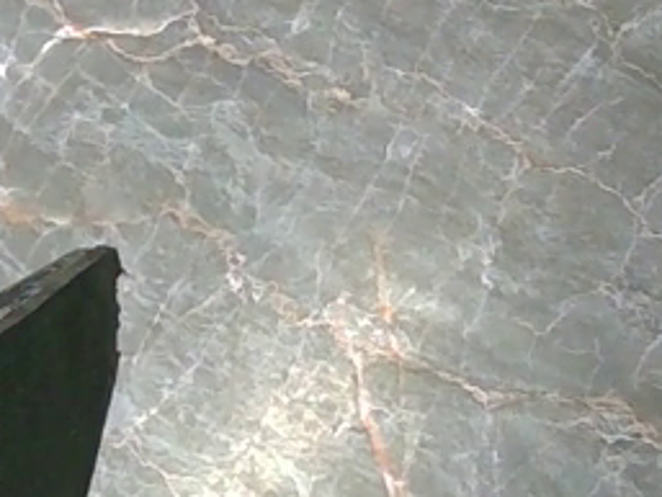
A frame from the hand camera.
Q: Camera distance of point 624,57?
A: 26.7 centimeters
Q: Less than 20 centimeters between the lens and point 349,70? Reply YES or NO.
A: NO
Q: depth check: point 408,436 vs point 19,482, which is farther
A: point 408,436
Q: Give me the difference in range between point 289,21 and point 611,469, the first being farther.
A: 5.3 centimeters
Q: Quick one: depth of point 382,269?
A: 27.2 centimeters
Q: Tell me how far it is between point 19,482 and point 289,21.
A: 19.8 centimeters
